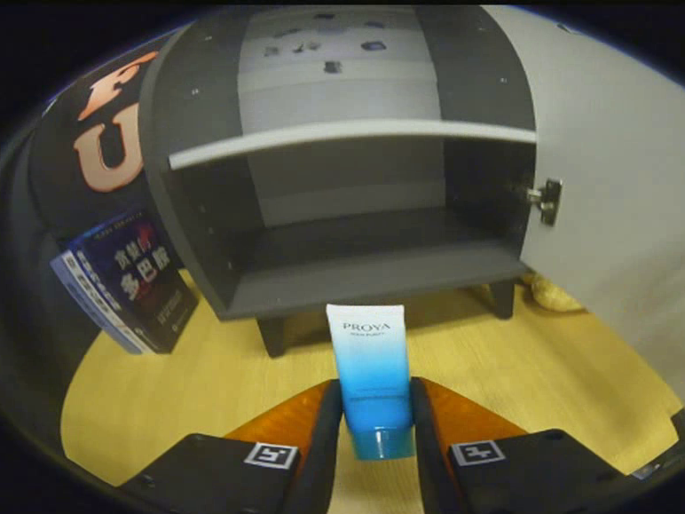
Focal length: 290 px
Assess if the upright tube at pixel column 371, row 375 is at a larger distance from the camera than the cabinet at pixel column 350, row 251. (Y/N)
N

